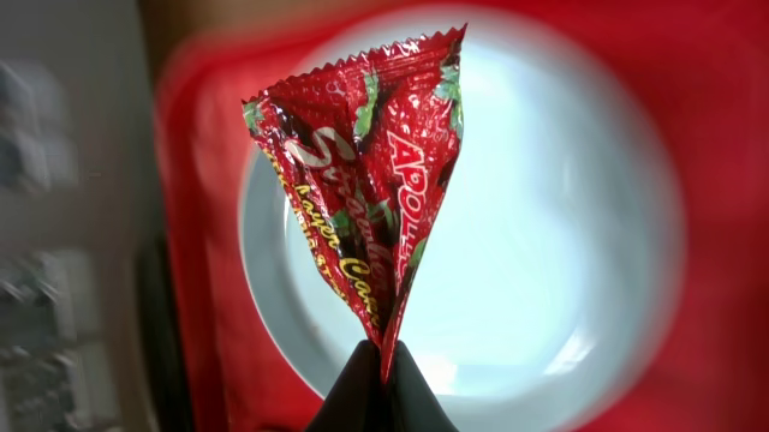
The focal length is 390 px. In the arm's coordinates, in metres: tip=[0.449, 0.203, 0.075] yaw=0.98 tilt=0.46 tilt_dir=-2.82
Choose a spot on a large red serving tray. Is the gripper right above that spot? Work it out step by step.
Large red serving tray: at (681, 48)
Where the gripper would land: (446, 272)
Error right in the image ≈ 0.073 m
Error up in the image ≈ 0.083 m
Image right, in the arm's axes = (cos(yaw), sin(yaw)) = (cos(0.98), sin(0.98)) = (0.557, 0.830)
Image up, in the arm's axes = (-sin(yaw), cos(yaw)) = (-0.830, 0.557)
Move = error right · image right + error up · image up = 0.073 · (0.557, 0.830) + 0.083 · (-0.830, 0.557) = (-0.028, 0.107) m
Target = tip + move = (0.449, 0.203) + (-0.028, 0.107) = (0.421, 0.310) m
Length of the move = √((-0.028)² + 0.107²) = 0.111 m
Lined up (within 0.02 m)? 0.111 ≥ 0.02, so no
